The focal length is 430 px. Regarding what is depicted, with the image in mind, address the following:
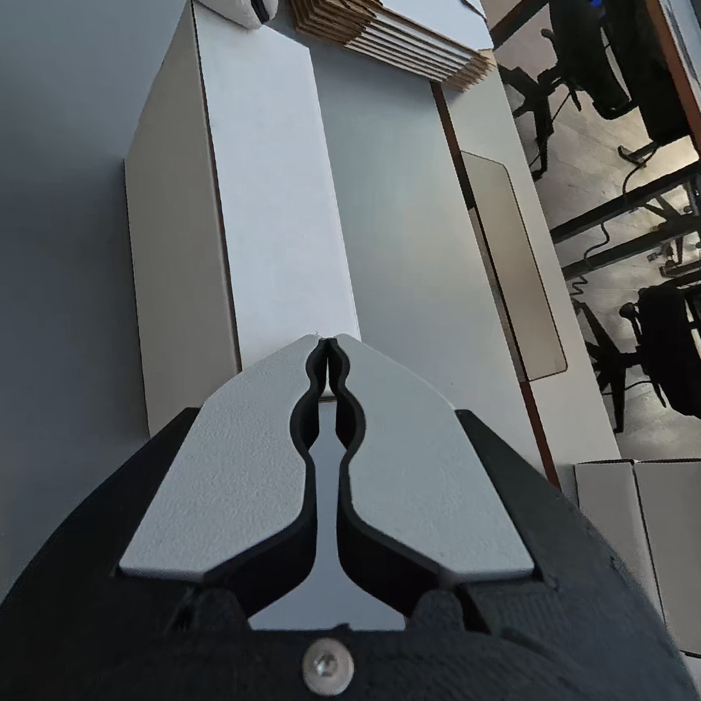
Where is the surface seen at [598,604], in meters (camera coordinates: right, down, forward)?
(0.034, 0.035, 0.061)

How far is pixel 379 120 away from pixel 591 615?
41.5 cm

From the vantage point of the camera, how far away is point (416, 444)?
0.283 feet

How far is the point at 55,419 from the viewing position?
181mm

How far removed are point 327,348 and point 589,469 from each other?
42.2 cm

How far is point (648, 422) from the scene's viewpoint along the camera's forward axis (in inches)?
101.96

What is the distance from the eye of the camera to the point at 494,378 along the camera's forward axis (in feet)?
1.332

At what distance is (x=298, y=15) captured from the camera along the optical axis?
1.143 feet

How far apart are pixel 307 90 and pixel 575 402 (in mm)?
445

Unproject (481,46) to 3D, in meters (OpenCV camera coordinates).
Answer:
(0.132, -0.309, 0.462)

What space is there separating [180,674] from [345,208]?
326mm

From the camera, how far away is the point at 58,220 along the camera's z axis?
20.3 cm

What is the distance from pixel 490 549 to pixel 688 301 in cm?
242.3

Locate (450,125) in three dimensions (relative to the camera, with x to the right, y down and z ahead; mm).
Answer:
(106, -240, 481)

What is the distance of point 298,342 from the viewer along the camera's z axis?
4.72 inches

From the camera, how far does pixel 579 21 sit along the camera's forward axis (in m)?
1.943

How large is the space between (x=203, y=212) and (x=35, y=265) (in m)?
0.103

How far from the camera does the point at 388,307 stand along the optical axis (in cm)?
34.0
